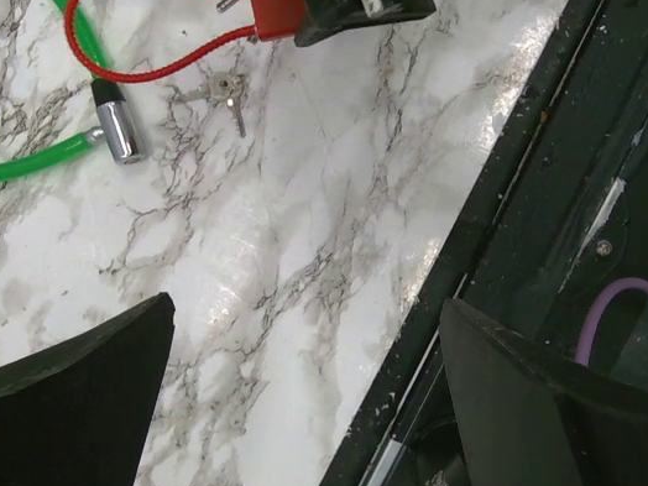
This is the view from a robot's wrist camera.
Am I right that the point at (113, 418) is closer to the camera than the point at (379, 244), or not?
yep
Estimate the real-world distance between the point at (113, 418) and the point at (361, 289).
~0.261m
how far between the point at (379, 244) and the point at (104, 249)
~0.204m
